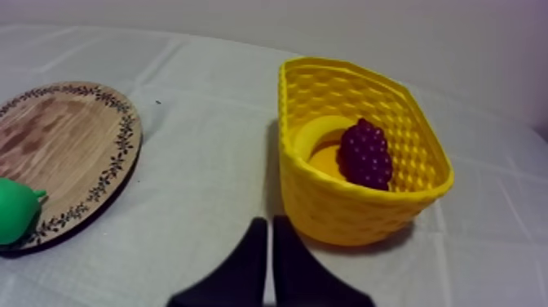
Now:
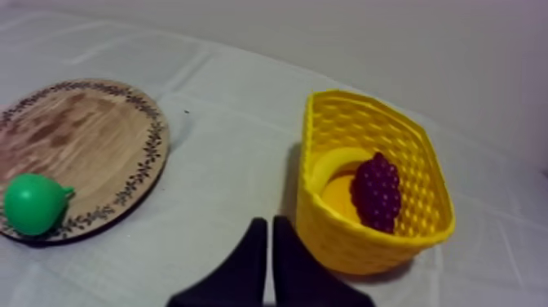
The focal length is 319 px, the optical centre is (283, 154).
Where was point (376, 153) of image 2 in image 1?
[359, 119]
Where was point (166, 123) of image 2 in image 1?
[137, 115]
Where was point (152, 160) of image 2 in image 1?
[125, 152]
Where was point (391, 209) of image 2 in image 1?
[383, 173]
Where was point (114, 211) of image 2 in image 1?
[88, 209]
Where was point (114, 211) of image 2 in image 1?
[88, 208]
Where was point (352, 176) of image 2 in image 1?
[337, 146]
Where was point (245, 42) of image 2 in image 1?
[212, 30]
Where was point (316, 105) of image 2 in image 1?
[290, 75]
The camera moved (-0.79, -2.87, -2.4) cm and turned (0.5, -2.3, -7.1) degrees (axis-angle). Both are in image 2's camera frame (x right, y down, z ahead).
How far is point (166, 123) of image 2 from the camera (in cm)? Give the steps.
Same point in image 1: (137, 115)
Lens distortion: too large to triangulate
Estimated depth: about 41.7 cm
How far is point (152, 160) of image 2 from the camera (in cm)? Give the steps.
Same point in image 1: (125, 152)
Lens distortion: too large to triangulate
Estimated depth: about 36.8 cm
